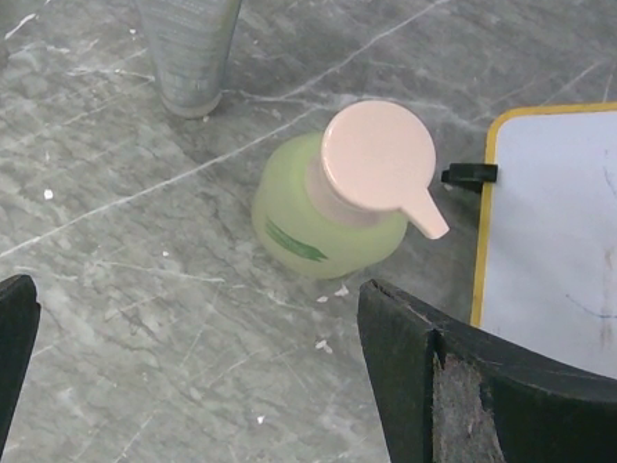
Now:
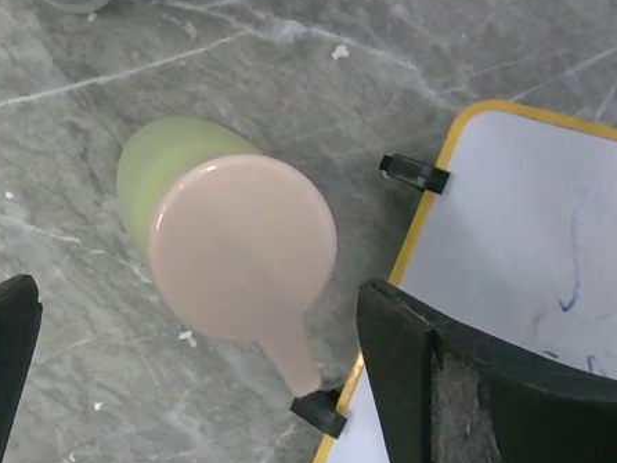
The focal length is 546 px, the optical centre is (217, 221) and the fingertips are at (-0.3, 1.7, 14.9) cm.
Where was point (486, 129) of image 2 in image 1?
[514, 130]
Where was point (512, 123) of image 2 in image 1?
[533, 121]
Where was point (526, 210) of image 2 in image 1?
[566, 177]
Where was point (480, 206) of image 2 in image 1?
[529, 184]
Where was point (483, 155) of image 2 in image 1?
[518, 148]
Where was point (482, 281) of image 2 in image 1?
[551, 238]
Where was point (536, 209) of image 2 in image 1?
[573, 173]
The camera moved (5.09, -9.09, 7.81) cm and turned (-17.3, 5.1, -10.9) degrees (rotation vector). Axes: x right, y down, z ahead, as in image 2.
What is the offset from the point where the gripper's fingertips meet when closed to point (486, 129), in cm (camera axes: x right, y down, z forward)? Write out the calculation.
Match in image 1: (514, 130)
Lens distortion: small
With the camera's turn undone = (514, 130) rotated by (17.3, -5.1, 10.9) degrees = (503, 14)
Shift in y = 14 - 129 = -115 px
Pixels from centre = 14 - 221 = -207 px
Depth = (focal length * move down - pixels from centre * move ahead) / shift = (546 * (-9.09) - (-207) * 7.81) / (-115) = (-4963.14 - (-1616.67)) / (-115) = -3346.47 / (-115) = 29.1 cm
Right of the camera = (x - centre x) * depth / focal length = (486 - 217) * 29.1 / 546 = 14.3 cm
Down from the camera = (y - centre y) * depth / focal length = (129 - 221) * 29.1 / 546 = -4.9 cm
Offset = (right, down, depth) - fingertips = (14.3, -4.9, 29.1) - (-0.3, 1.7, 14.9) = (14.6, -6.6, 14.2) cm
Is that point where the fingertips would close? no
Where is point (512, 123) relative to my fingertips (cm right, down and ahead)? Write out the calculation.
Match in image 1: (533, 121)
Lens distortion: small
With the camera's turn undone = (533, 121) rotated by (17.3, -5.1, 10.9) degrees = (525, 9)
Shift in y = 9 - 123 = -114 px
Pixels from centre = 9 - 221 = -212 px
Depth = (focal length * move down - pixels from centre * move ahead) / shift = (546 * (-9.09) - (-212) * 7.81) / (-114) = (-4963.14 - (-1655.72)) / (-114) = -3307.42 / (-114) = 29.0 cm
Right of the camera: about 15.9 cm
Down from the camera: about -5.2 cm
Offset = (right, down, depth) - fingertips = (15.9, -5.2, 29.0) - (-0.3, 1.7, 14.9) = (16.2, -6.9, 14.1) cm
Is that point where the fingertips would close? no
